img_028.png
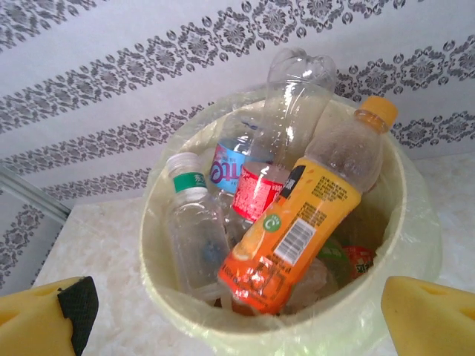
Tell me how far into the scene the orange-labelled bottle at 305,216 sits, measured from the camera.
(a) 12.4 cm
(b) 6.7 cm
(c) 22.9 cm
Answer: (c)
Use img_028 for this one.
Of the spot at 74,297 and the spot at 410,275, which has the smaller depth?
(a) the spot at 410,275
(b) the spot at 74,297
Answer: (b)
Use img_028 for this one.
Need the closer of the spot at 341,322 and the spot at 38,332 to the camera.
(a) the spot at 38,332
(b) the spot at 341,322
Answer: (a)
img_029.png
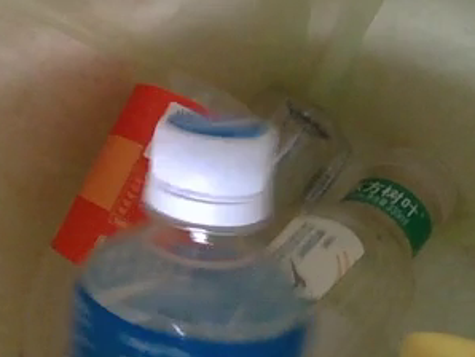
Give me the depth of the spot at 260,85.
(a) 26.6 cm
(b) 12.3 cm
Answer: (a)
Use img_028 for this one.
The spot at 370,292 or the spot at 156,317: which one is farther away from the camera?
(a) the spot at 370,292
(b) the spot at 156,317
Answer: (b)
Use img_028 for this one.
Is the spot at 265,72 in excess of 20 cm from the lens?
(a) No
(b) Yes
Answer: (b)
